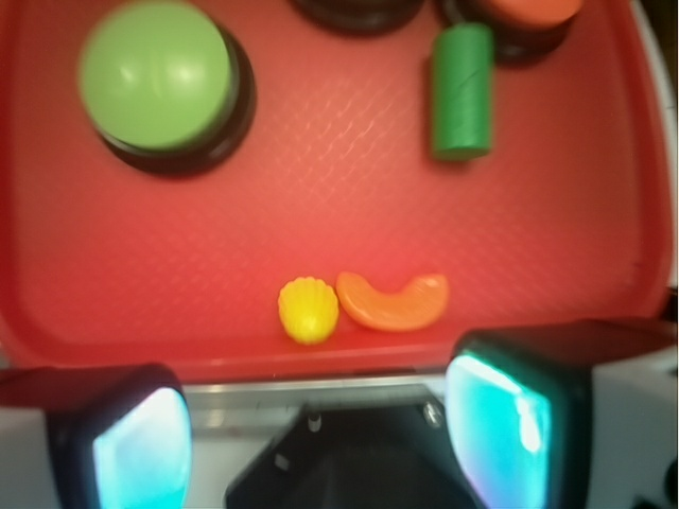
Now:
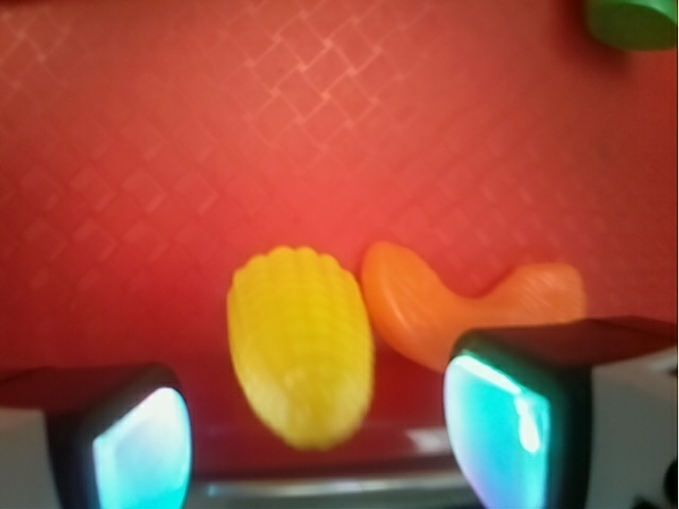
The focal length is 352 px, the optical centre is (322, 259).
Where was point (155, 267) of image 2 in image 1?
[244, 290]
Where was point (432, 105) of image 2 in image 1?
[361, 207]
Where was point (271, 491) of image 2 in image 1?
[300, 387]
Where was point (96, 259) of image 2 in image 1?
[219, 288]
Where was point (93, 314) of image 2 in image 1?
[218, 313]
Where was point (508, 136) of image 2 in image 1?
[401, 215]
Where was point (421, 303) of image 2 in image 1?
[362, 297]
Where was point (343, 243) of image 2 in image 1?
[326, 273]
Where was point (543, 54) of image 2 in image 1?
[416, 173]
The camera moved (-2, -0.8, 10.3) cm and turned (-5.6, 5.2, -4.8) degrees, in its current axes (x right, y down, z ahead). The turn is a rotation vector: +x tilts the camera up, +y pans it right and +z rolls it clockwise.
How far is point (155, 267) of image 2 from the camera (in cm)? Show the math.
Match in image 1: (244, 290)
Lens distortion: small
With the camera's turn undone = (244, 290) rotated by (5.6, -5.2, 4.8) degrees = (209, 248)
Shift in x = 209 - 155 = 54 px
Pixels from centre = 209 - 322 = -113 px
Depth = (focal length * move right - pixels from centre * move ahead) / shift = (352 * (-2) - (-113) * 10.3) / 54 = (-704 - (-1163.9)) / 54 = 459.9 / 54 = 8.5 cm
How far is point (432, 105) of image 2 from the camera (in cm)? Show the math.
Match in image 1: (361, 207)
Lens distortion: small
With the camera's turn undone = (361, 207) rotated by (5.6, -5.2, 4.8) degrees = (335, 174)
Shift in x = 335 - 432 = -97 px
Pixels from centre = 335 - 322 = 13 px
Depth = (focal length * move right - pixels from centre * move ahead) / shift = (352 * (-2) - 13 * 10.3) / (-97) = (-704 - 133.9) / (-97) = -837.9 / (-97) = 8.6 cm
